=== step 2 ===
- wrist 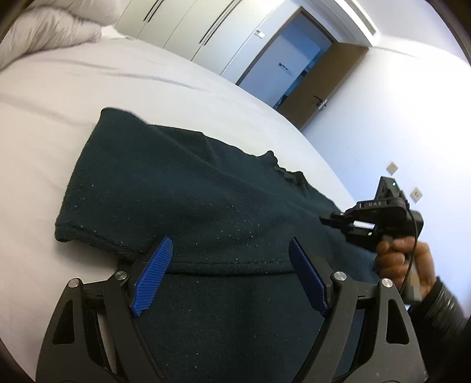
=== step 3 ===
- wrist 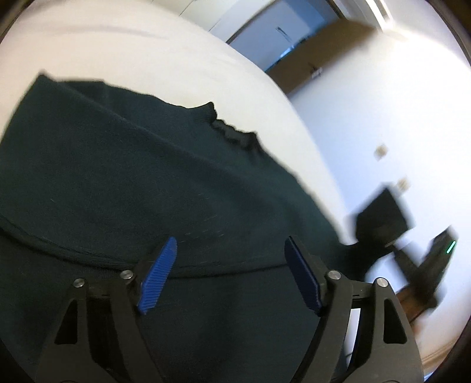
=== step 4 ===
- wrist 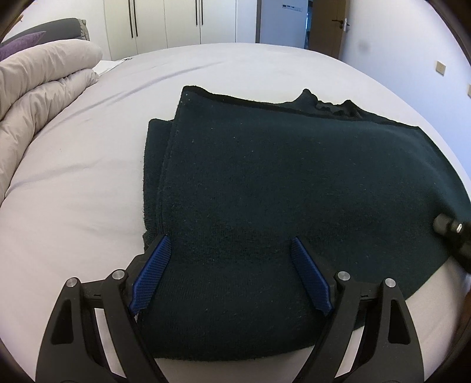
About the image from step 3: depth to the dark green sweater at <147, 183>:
0.4 ft
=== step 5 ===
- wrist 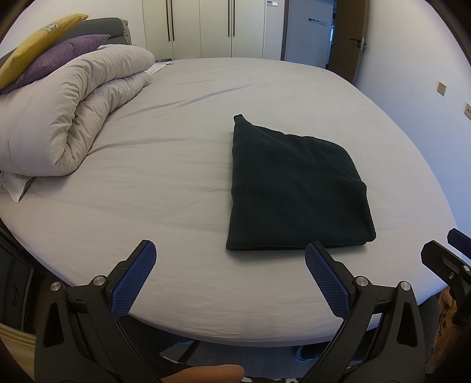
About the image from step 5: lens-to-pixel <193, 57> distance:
6.0 ft
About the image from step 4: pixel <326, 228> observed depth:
0.4 ft
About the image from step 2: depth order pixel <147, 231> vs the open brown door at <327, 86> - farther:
the open brown door at <327, 86>
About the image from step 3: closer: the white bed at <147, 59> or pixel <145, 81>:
pixel <145, 81>
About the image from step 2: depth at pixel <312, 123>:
7.0 ft
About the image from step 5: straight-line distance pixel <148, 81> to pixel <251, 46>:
5.7 ft
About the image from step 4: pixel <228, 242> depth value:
0.4 ft
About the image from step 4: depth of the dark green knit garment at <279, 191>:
0.5 ft
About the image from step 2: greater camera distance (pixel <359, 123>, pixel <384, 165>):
pixel <359, 123>
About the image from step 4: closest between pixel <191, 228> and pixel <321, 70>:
pixel <191, 228>
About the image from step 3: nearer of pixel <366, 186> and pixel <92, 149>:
pixel <92, 149>
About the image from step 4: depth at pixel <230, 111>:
0.6 ft
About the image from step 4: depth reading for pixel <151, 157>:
0.5 ft
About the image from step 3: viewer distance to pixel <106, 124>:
0.4 ft
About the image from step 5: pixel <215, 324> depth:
0.5 ft
